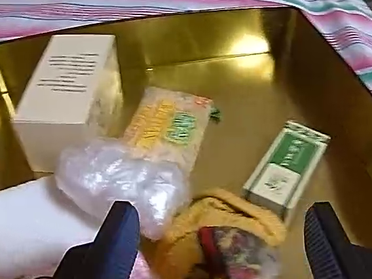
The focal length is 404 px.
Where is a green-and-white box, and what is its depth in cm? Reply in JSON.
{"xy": [286, 165], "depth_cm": 23.8}
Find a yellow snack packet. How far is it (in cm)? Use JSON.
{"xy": [163, 129], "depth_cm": 26.0}
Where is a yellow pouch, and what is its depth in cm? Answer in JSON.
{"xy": [222, 261], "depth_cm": 16.5}
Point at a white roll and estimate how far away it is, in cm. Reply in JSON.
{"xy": [27, 227], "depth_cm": 20.4}
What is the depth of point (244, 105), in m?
0.325
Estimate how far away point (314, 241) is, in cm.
11.0
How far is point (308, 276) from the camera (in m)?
0.220
